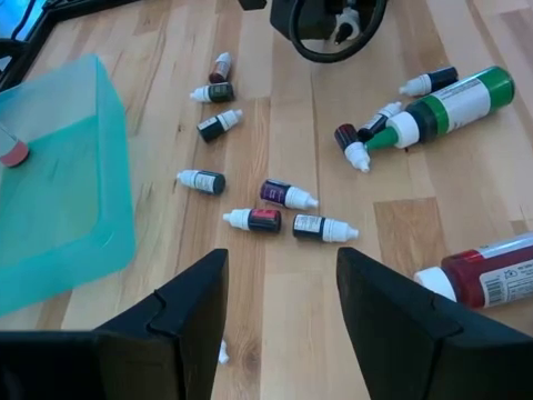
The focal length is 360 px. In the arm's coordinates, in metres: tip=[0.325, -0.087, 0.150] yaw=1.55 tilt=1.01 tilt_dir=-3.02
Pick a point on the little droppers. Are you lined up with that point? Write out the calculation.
Little droppers: at (282, 195)
Where the gripper would land, going straight down: (322, 375)
Error right in the image ~ -0.016 m
Error up in the image ~ 0.133 m
Image right, in the arm's axes = (cos(yaw), sin(yaw)) = (cos(1.55), sin(1.55)) = (0.021, 1.000)
Image up, in the arm's axes = (-sin(yaw), cos(yaw)) = (-1.000, 0.021)
Move = error right * image right + error up * image up = -0.016 * (0.021, 1.000) + 0.133 * (-1.000, 0.021) = (-0.133, -0.013) m
Target = tip + move = (0.325, -0.087) + (-0.133, -0.013) = (0.192, -0.100) m
Distance to move = sqrt((-0.133)**2 + (-0.013)**2) = 0.134 m
Lined up (within 0.02 m)? 0.134 >= 0.02, so no
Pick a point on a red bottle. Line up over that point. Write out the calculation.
Red bottle: at (517, 264)
Where the gripper would land, going straight down: (322, 375)
Error right in the image ~ 0.120 m
Error up in the image ~ 0.046 m
Image right, in the arm's axes = (cos(yaw), sin(yaw)) = (cos(1.55), sin(1.55)) = (0.021, 1.000)
Image up, in the arm's axes = (-sin(yaw), cos(yaw)) = (-1.000, 0.021)
Move = error right * image right + error up * image up = 0.120 * (0.021, 1.000) + 0.046 * (-1.000, 0.021) = (-0.043, 0.121) m
Target = tip + move = (0.325, -0.087) + (-0.043, 0.121) = (0.282, 0.034) m
Distance to move = sqrt((-0.043)**2 + 0.121**2) = 0.128 m
Lined up to begin with (within 0.02 m)? 0.128 >= 0.02, so no
